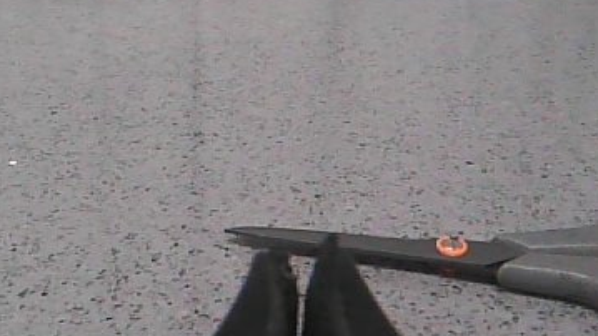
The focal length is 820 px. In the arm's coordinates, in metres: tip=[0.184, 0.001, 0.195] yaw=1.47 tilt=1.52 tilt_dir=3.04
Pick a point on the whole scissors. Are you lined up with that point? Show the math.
Whole scissors: pixel (568, 260)
Going straight down, the gripper lands: below the image
Offset right in the image ≈ 0.094 m
Offset up in the image ≈ 0.135 m
Image right, in the arm's axes = (cos(yaw), sin(yaw)) = (cos(1.47), sin(1.47)) = (0.101, 0.995)
Image up, in the arm's axes = (-sin(yaw), cos(yaw)) = (-0.995, 0.101)
Move = offset right × image right + offset up × image up = 0.094 × (0.101, 0.995) + 0.135 × (-0.995, 0.101) = (-0.125, 0.107) m
New position = tip + move = (0.184, 0.001) + (-0.125, 0.107) = (0.059, 0.108) m
Distance to move = √((-0.125)² + 0.107²) = 0.165 m
Lined up (within 0.02 m)? 0.165 ≥ 0.02, so no
